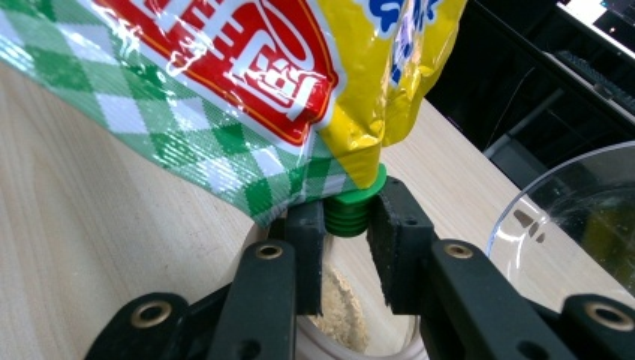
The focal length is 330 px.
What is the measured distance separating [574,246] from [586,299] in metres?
0.077

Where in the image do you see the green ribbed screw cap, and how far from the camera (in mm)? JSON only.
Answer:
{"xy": [352, 207], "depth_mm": 93}

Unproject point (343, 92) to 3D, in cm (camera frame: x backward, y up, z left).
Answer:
(-7.1, 1.9, -0.6)

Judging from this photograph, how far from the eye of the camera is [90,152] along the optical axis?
0.200 meters

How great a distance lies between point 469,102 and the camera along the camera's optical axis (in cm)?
182.6

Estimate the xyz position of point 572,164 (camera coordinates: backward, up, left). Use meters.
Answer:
(-0.118, 0.006, -0.094)

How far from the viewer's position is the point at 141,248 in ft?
0.581

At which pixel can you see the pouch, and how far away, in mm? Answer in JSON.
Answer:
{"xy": [262, 68], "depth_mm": 63}

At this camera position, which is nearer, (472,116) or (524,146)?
(524,146)

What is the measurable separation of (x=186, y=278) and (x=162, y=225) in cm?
3.6

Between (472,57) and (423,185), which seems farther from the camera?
(472,57)

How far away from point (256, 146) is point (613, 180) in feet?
0.408

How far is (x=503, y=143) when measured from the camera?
153.8 centimetres

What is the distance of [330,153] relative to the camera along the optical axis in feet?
0.256

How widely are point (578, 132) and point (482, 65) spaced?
567mm

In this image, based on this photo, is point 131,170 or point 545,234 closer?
point 545,234

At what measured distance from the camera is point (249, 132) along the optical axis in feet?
0.216

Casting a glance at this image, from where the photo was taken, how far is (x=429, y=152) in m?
0.430

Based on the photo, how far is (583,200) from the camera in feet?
0.393
